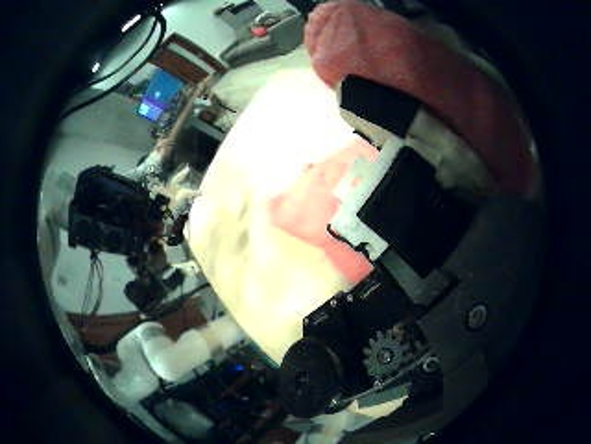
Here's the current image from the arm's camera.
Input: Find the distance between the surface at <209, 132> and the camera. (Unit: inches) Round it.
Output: That's 36 in.
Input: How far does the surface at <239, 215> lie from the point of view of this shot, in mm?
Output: I'd say 352 mm.
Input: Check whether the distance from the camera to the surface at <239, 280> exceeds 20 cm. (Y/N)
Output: Y
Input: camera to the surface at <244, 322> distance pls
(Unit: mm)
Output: That's 323 mm.
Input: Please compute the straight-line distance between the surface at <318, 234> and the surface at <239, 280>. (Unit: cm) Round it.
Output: It's about 26 cm.
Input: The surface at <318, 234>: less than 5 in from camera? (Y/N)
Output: N
